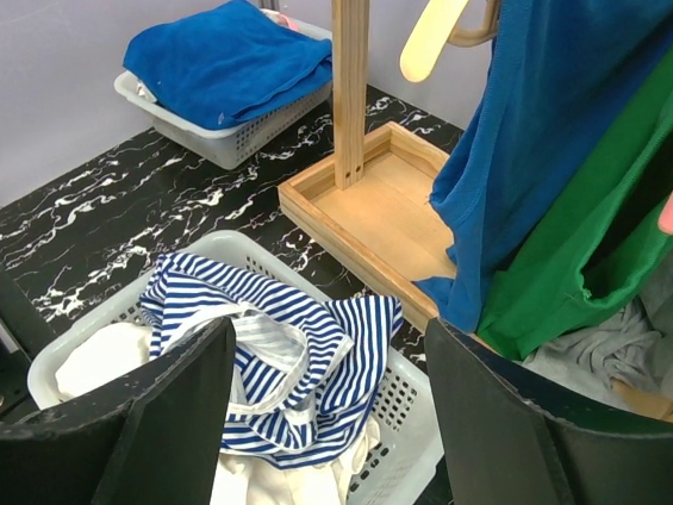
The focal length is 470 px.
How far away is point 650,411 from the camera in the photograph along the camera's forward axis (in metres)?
0.50

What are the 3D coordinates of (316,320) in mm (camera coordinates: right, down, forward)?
(-20, 67, 453)

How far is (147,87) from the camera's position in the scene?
0.75m

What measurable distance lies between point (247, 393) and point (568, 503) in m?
0.38

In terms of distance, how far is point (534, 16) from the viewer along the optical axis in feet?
0.88

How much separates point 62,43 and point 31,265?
0.36m

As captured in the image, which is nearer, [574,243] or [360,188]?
[574,243]

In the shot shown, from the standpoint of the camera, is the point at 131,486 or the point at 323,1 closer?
the point at 131,486

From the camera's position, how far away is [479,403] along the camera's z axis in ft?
0.31

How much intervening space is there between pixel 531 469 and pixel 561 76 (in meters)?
0.33

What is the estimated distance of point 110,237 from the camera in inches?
27.05

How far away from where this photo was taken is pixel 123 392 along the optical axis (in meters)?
0.09

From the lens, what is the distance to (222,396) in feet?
0.43

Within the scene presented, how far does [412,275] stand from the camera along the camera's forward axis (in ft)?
2.06

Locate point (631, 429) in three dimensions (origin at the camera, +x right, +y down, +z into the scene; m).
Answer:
(0.040, 0.024, 0.062)

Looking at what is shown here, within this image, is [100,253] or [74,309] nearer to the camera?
[74,309]

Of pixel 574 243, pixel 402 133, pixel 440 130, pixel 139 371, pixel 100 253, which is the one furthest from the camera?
pixel 440 130

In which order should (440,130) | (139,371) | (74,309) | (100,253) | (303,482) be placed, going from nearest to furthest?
(139,371) < (303,482) < (74,309) < (100,253) < (440,130)

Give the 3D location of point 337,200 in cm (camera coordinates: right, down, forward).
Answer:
(0.2, -7.9, 72.1)

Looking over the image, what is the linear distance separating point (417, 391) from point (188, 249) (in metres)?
0.29

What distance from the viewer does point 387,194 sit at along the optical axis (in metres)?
0.73

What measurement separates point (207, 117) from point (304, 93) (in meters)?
0.15

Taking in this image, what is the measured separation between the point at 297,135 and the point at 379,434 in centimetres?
54.6
